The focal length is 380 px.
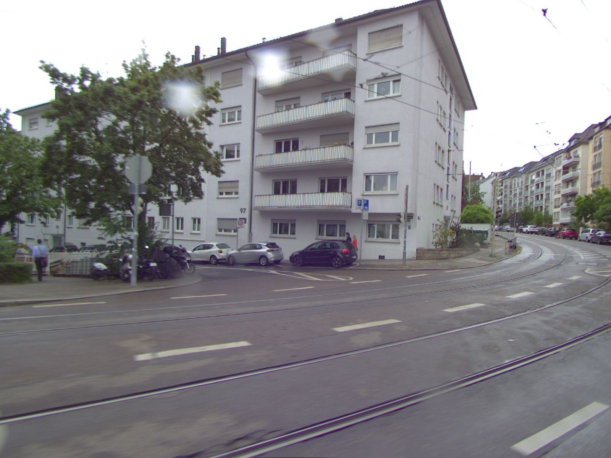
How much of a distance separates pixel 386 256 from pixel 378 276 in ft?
31.3

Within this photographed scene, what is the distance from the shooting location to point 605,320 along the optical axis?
7056 mm

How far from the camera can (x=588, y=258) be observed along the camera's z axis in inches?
863

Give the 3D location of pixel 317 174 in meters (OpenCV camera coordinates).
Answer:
(0.83, -3.63, 25.99)

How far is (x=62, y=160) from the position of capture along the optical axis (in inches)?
631

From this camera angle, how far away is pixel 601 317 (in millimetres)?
7347

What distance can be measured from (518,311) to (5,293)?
11494mm

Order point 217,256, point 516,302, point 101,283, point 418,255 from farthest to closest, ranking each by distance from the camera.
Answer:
point 217,256 > point 418,255 > point 101,283 > point 516,302

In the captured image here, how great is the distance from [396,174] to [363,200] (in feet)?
8.11

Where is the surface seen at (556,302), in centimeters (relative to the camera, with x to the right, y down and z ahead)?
(584, 164, 886)

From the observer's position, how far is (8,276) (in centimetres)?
1128

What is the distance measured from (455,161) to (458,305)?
30015mm

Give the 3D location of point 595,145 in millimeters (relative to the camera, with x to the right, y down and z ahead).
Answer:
(46630, -12879, 61675)

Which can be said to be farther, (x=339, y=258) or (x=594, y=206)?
(x=594, y=206)

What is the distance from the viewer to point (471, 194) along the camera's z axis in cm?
6663

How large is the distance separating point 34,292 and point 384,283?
9708mm

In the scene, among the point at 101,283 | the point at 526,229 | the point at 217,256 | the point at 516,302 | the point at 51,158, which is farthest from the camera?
the point at 526,229

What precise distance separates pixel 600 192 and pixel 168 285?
57.9 metres

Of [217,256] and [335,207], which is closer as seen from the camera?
[335,207]

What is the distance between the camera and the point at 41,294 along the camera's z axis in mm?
8976

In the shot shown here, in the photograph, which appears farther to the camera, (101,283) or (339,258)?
(339,258)

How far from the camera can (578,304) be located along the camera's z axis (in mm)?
8472

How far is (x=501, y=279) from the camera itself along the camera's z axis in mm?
13216
